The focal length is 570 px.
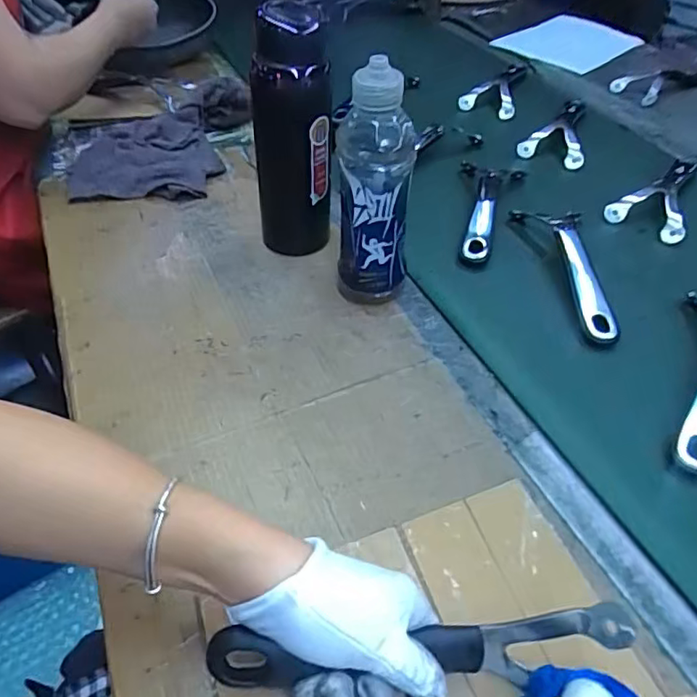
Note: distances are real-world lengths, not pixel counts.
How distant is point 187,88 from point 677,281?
0.725 meters

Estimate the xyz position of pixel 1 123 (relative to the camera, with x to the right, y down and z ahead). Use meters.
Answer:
(-0.429, -0.278, 0.688)

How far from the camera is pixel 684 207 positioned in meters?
0.704

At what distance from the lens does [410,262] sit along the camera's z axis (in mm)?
612

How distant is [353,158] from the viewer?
1.536ft

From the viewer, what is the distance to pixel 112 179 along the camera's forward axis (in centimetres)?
72.2

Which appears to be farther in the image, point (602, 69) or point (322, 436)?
point (602, 69)

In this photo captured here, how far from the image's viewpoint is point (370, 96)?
441mm

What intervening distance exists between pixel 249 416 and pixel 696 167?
0.720 metres

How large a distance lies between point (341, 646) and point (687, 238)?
0.611 m

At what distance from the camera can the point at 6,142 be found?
2.313ft

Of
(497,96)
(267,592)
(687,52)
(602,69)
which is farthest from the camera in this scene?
(687,52)

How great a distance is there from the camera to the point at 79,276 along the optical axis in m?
0.606

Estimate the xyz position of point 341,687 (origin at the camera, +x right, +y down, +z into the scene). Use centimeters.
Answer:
(-0.4, 17.6, 30.2)

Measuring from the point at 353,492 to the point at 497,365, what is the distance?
0.192 meters

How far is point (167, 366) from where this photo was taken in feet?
1.728

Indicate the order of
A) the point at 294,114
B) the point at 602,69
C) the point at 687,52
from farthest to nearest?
the point at 687,52 > the point at 602,69 > the point at 294,114

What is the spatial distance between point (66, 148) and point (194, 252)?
1.048ft

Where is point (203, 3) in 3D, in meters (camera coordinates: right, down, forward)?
(-0.273, -0.647, 1.040)

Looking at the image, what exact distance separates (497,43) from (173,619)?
1.191m

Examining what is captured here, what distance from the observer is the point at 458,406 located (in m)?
0.491

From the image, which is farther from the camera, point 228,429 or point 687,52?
point 687,52
